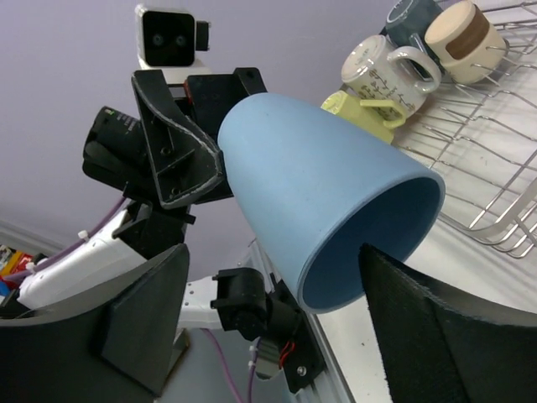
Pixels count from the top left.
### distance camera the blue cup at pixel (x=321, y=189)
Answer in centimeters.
11.2 centimeters

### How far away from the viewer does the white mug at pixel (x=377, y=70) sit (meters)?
0.478 meters

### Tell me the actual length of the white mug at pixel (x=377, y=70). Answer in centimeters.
14.2 centimeters

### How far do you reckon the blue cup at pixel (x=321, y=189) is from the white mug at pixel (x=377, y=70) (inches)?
17.1 inches

